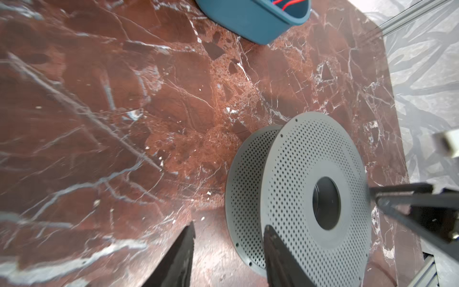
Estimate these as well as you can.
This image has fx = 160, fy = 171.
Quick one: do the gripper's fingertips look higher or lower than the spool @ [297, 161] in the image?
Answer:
Lower
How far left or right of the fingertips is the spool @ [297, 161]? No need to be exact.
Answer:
Right by 73 mm
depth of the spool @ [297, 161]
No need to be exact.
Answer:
167 mm
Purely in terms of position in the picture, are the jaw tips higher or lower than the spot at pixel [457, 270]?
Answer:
Higher
